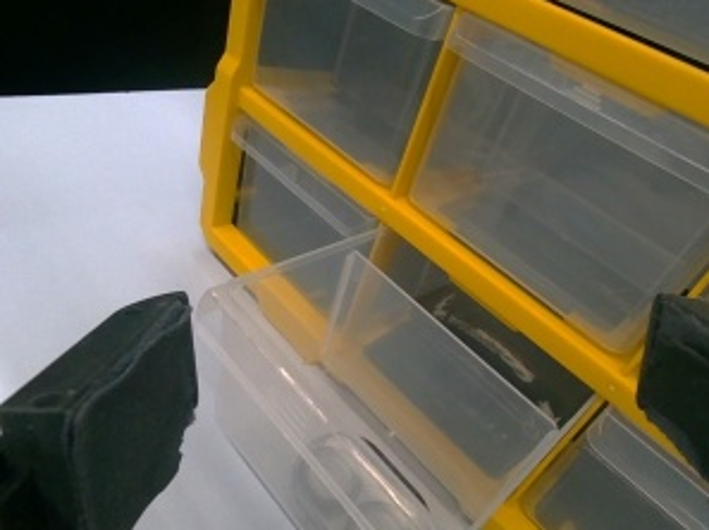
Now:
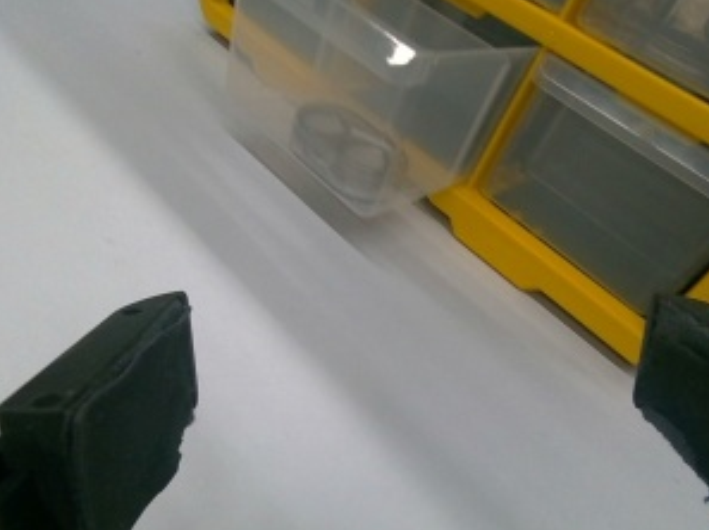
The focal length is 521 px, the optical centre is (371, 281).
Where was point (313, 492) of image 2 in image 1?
out of view
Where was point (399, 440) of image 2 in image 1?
out of view
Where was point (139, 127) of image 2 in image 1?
hidden
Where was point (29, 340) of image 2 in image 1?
out of view
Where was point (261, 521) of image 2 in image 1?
out of view
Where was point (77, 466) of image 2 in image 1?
on the gripper
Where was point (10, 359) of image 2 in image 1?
out of view
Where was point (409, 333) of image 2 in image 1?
out of view
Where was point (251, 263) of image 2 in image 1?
out of view
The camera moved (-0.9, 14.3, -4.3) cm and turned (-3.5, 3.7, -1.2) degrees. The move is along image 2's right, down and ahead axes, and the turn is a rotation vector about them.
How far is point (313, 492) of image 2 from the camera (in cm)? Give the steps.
In image 1: out of view, so can't triangulate
Estimated depth ≈ 16.1 cm
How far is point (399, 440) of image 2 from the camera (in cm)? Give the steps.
In image 1: out of view, so can't triangulate
Estimated depth ≈ 18.6 cm
